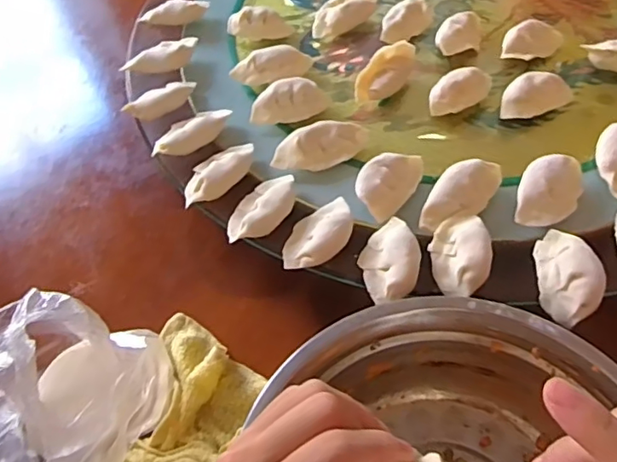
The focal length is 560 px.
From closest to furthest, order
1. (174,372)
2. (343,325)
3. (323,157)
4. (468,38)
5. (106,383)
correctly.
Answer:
(106,383) < (343,325) < (174,372) < (323,157) < (468,38)

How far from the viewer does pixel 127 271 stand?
46.8cm

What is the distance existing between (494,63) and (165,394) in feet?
1.35

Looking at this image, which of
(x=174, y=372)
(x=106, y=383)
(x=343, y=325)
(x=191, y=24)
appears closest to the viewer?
(x=106, y=383)

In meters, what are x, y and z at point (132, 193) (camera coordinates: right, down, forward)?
(-0.162, -0.034, 0.517)

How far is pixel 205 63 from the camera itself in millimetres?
544

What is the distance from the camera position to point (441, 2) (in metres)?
0.59

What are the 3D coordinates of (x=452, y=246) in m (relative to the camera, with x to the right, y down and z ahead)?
(0.102, 0.011, 0.395)

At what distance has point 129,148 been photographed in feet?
1.81

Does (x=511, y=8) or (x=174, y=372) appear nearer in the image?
(x=174, y=372)

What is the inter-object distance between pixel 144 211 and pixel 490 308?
1.013ft

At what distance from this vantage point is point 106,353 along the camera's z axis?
312mm

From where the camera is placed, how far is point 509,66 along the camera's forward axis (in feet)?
1.71

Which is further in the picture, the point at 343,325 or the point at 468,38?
the point at 468,38

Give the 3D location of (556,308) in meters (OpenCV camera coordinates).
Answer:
(0.165, 0.052, 0.372)

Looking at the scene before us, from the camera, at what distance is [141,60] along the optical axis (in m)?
0.53

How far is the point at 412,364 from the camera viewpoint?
1.233 ft

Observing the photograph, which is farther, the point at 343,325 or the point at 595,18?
the point at 595,18

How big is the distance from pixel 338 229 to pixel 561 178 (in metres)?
0.17

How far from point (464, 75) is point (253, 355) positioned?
29.1 centimetres

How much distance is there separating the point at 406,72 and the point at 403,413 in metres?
0.29

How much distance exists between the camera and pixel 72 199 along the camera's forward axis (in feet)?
1.70

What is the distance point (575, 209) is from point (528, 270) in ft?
0.22
